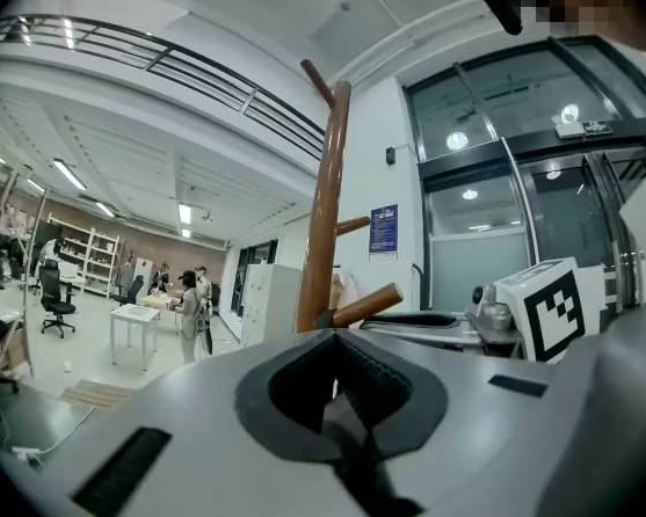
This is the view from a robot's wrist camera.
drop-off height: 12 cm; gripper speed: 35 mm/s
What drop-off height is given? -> The drop-off height given is 12 cm.
What's the distance from my viewpoint to the spot at pixel (184,140)? Give it in metres. Reply in plain English. -> The spot at pixel (184,140) sits about 1.1 m away.
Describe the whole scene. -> A brown wooden post with short pegs stands close to the camera, behind a grey surface with a dark opening in it. Beyond it is a bright, white-walled room with people, tables, chairs and shelves on the left, and a railing runs along an upper level. On the right there are large dark-framed glass doors and a white box with a black and white square pattern.
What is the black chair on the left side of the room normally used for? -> It is normally used for sitting on, usually at a desk.
Measure the straight-line distance from the spot at pixel (249,237) to the coat rack at (323,216). Give it in metres. Reply in plain English. -> roughly 4.4 m
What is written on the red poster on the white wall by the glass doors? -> The poster on that wall is blue rather than red, and its writing is too small to read.
Is the coat rack at (323,216) less than 0.1 m out from the lens? -> No.
